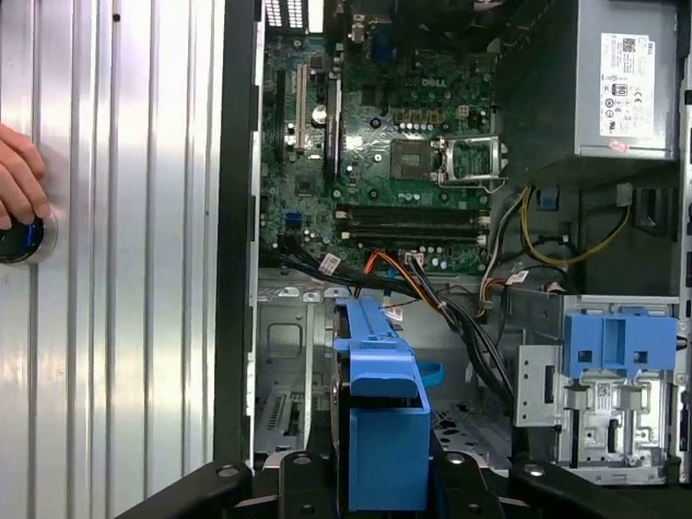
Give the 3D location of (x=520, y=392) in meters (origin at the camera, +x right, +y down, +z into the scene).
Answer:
(0.129, 0.098, 0.318)

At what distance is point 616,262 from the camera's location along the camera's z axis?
40.9 cm

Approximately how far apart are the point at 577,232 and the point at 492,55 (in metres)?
0.214

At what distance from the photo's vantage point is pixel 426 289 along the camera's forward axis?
40.7 centimetres

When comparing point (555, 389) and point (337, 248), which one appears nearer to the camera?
point (555, 389)

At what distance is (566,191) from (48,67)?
57.8cm

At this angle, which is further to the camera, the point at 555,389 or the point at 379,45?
the point at 379,45

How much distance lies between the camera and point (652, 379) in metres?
0.320

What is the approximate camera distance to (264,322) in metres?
0.467

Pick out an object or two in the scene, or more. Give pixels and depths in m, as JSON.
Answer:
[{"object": "drive cage", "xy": [602, 402], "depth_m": 0.320}, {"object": "round blue-lit knob", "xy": [15, 240], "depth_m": 0.415}]

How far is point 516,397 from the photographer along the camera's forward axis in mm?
320

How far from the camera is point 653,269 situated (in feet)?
1.166

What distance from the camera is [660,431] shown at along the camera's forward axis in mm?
322

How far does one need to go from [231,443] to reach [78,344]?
0.875 feet

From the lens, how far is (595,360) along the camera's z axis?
0.312 metres

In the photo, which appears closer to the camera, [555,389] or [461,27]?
[555,389]

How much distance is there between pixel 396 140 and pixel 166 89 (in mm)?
254

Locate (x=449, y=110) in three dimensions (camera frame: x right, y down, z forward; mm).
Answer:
(110, -158, 463)
